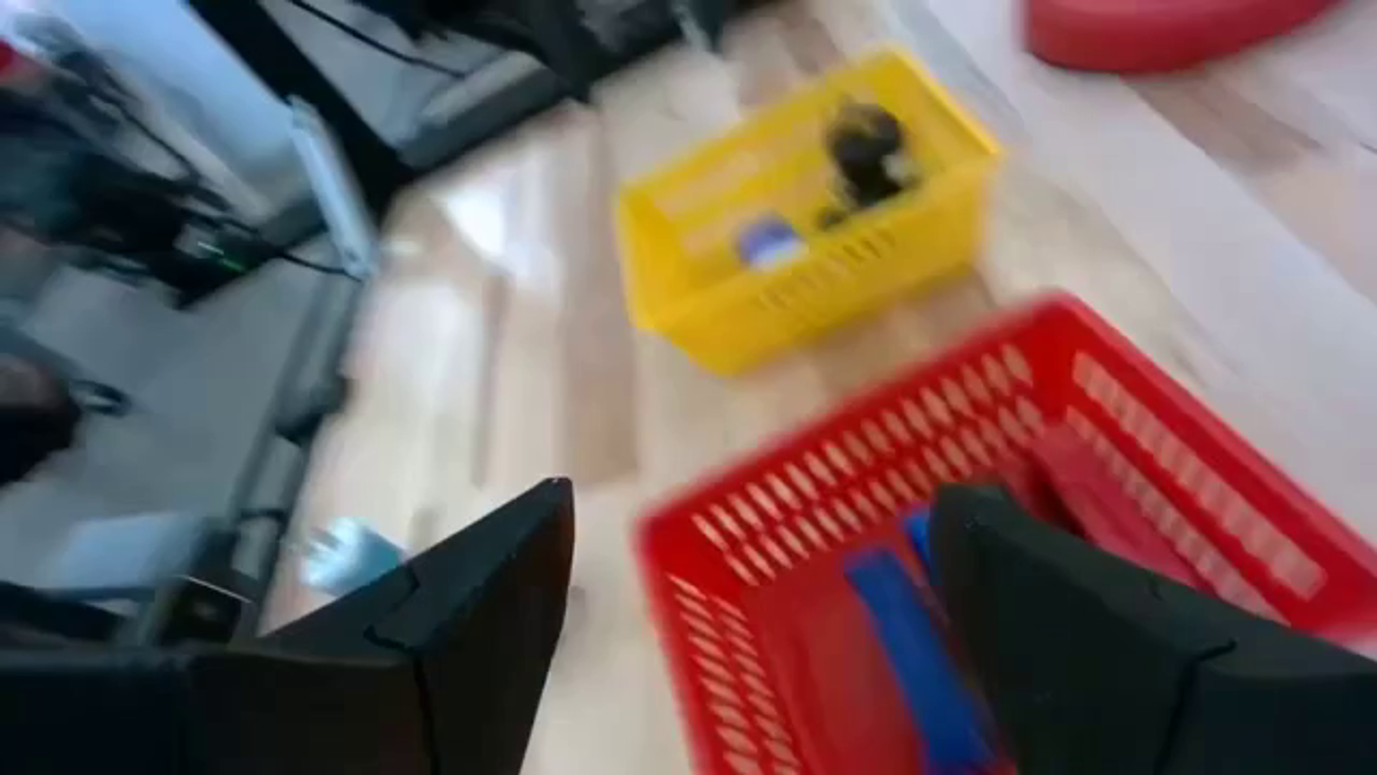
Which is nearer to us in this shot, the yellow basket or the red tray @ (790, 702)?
The red tray.

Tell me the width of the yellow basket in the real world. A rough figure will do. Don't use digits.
Fifteen centimetres.

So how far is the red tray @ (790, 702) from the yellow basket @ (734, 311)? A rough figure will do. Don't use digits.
Fifteen centimetres.

